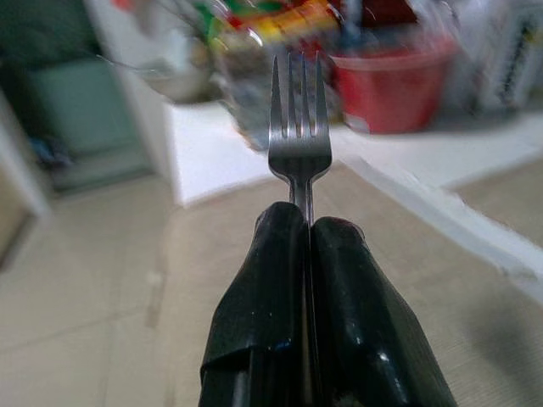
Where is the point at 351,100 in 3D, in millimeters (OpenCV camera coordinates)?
(85, -113, 384)

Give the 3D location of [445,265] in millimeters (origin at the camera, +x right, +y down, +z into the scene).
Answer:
(110, 41, 223)

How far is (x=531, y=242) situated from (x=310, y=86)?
0.192 m

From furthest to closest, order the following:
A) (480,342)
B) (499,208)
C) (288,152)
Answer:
(499,208), (480,342), (288,152)

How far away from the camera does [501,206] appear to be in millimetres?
262

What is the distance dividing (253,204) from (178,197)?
0.088m

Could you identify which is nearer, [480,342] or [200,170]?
[480,342]

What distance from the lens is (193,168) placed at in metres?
0.401

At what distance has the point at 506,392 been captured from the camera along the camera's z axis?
15.7 cm

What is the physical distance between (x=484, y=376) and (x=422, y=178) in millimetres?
185

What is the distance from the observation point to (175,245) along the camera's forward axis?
0.284m

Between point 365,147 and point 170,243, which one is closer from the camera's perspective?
point 170,243

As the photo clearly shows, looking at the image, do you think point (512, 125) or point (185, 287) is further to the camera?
point (512, 125)

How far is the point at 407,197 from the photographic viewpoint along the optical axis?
29.0 centimetres

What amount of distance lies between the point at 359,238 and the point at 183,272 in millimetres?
198

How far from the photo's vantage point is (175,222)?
314mm

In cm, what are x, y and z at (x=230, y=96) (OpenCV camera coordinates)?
(-5.4, -12.7, 41.6)

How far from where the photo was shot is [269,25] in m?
0.397

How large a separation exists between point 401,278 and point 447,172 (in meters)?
0.144

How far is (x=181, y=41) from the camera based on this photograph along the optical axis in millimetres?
568

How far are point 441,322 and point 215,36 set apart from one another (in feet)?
1.200

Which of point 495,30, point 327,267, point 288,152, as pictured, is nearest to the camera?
point 327,267

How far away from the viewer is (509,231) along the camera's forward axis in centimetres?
24.0
